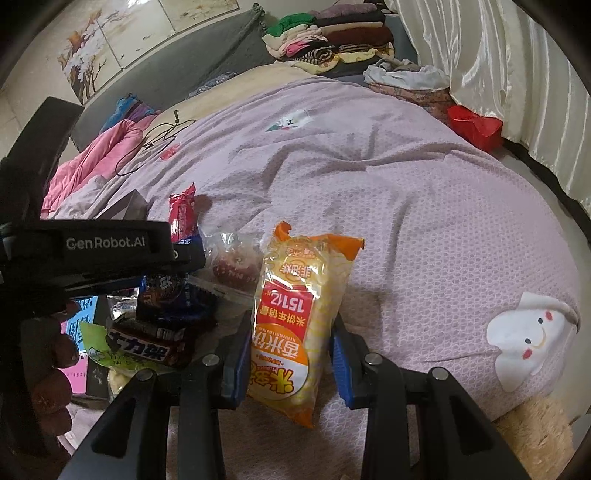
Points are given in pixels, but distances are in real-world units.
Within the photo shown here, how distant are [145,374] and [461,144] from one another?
315 millimetres

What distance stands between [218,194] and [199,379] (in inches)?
7.71

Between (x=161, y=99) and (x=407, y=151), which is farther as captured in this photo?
(x=161, y=99)

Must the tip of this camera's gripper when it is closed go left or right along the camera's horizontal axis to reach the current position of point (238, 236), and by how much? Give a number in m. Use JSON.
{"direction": "left", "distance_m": 0.043}

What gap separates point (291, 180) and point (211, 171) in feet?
0.430

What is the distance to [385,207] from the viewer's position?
0.561 ft

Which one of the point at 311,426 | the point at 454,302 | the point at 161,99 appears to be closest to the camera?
the point at 311,426

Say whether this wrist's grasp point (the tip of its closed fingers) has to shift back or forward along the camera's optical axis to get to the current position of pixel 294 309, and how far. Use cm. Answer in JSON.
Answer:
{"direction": "back", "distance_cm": 3.2}

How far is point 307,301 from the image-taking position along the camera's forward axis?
9.7 cm

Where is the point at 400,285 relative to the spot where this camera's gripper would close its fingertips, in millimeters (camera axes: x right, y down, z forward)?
(71, -18, 10)

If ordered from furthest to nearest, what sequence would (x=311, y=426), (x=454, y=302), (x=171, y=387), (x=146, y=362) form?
(x=146, y=362)
(x=454, y=302)
(x=311, y=426)
(x=171, y=387)

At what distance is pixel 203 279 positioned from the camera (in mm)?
153

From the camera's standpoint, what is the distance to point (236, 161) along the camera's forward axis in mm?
255

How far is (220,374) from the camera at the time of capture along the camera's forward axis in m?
0.072

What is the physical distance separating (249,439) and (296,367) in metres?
0.069

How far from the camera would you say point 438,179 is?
0.567 feet

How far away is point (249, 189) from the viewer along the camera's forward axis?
0.735 ft

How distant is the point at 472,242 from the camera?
0.130m

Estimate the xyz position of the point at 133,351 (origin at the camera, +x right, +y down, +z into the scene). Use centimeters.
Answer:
(-12.2, 7.2, 13.2)

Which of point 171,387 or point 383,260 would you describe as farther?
point 383,260

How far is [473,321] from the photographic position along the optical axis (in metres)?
0.105

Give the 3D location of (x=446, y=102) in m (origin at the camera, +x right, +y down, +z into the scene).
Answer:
(0.817, -0.828, 0.781)

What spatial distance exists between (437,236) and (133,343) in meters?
0.242

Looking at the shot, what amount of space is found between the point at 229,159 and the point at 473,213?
28.5 centimetres

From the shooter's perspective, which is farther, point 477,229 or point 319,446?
point 477,229

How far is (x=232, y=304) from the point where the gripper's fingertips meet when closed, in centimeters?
5.4

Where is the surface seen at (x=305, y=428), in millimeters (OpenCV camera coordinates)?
(7, 95, 101)
